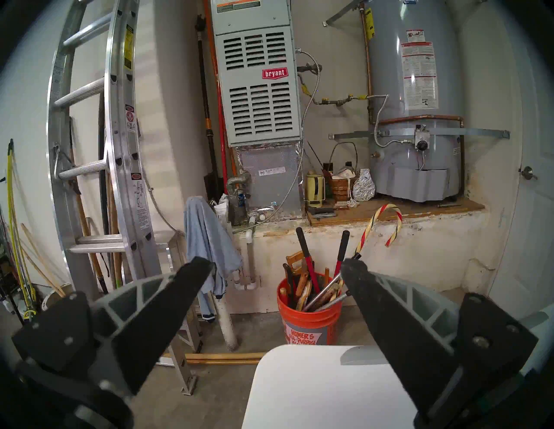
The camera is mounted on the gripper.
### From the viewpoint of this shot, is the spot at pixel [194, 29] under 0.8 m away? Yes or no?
no

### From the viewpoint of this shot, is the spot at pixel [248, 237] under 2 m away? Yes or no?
yes

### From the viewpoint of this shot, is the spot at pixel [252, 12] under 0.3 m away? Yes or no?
no

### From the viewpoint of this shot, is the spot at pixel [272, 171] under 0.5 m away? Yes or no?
no

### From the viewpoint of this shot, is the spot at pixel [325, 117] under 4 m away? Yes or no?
yes

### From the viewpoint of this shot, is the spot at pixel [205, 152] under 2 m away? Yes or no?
yes

